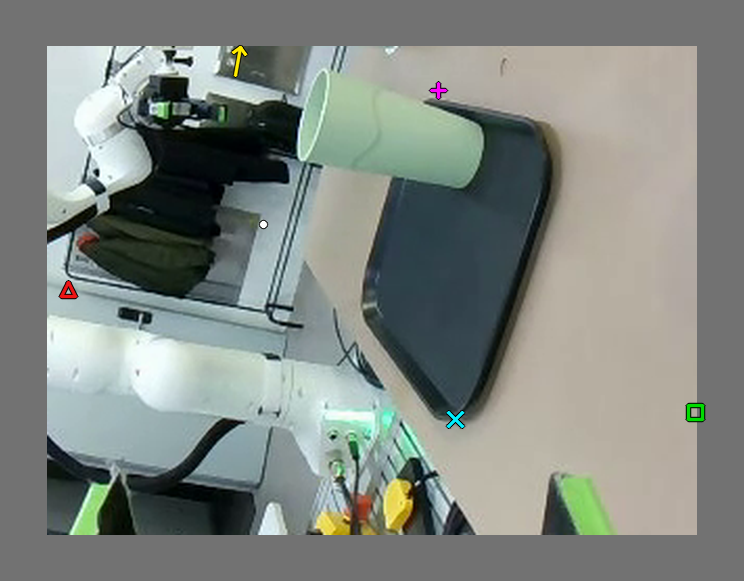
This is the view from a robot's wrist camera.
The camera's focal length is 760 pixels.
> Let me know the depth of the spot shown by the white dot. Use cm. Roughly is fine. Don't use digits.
four hundred fifty-six centimetres
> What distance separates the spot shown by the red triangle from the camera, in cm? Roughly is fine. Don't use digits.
four hundred thirty-four centimetres
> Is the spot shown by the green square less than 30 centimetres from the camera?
no
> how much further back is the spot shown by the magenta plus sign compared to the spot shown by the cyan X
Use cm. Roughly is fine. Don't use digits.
nineteen centimetres
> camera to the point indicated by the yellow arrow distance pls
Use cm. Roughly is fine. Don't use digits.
four hundred nineteen centimetres
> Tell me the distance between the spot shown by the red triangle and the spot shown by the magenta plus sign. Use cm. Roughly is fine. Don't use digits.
four hundred centimetres
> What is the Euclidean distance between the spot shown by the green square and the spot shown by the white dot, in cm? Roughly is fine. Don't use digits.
four hundred twenty-nine centimetres
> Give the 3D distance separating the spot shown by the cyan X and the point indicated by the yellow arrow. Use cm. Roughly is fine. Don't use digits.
three hundred ninety-five centimetres
